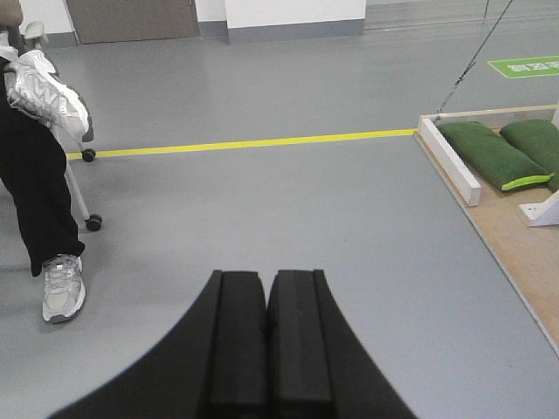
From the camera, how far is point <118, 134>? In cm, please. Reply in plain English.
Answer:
The z-distance from the camera to point <118, 134> is 214.6 centimeters.
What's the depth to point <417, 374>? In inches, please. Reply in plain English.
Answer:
In this image, the depth of point <417, 374> is roughly 40.9 inches.
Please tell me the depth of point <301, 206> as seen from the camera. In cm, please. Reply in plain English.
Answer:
Measured from the camera, point <301, 206> is 159.0 centimeters away.
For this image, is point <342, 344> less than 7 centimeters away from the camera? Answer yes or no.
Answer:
No
